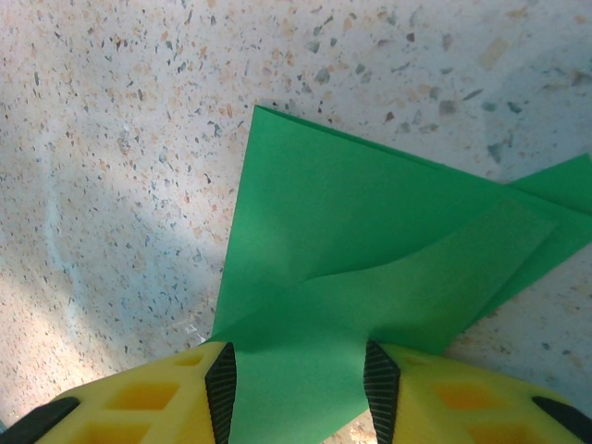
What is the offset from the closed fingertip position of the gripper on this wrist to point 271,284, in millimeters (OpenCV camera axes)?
(-9, -18, 10)

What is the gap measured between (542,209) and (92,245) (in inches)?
6.50

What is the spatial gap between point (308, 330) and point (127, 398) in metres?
0.046

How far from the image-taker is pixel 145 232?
13.5cm

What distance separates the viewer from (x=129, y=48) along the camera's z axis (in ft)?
0.387

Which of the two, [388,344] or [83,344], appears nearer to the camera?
[388,344]

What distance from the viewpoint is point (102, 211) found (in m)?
0.149

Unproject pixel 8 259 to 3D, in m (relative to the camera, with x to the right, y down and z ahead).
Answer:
(-0.178, 0.021, 0.221)

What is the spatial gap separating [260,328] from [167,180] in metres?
0.058

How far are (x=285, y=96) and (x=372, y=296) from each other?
0.053m

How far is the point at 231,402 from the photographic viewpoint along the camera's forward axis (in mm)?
92

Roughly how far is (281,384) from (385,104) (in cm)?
8.3

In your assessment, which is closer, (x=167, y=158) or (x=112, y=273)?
(x=167, y=158)

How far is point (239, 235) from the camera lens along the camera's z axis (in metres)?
0.107

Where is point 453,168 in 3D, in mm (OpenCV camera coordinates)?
(32, -11, 73)

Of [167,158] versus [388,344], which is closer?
[388,344]

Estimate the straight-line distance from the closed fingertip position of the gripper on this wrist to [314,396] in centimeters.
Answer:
1.7

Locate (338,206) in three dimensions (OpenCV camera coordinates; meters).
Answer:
(0.010, -0.004, 0.086)

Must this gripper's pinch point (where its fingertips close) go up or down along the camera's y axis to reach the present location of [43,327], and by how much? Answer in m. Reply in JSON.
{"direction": "down", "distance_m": 0.026}

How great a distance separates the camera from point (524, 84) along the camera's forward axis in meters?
0.064

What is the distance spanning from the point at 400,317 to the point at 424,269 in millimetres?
13

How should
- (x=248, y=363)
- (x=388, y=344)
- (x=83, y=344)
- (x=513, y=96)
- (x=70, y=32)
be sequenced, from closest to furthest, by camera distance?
(x=513, y=96) < (x=388, y=344) < (x=248, y=363) < (x=70, y=32) < (x=83, y=344)

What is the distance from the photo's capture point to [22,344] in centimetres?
24.1

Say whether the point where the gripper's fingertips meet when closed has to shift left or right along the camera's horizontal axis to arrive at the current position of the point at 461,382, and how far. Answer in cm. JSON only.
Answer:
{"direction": "right", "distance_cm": 3.0}

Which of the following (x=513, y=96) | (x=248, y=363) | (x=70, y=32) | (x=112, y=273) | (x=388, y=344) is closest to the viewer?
(x=513, y=96)

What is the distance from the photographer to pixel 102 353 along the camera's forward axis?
179 mm

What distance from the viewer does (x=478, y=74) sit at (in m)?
0.067
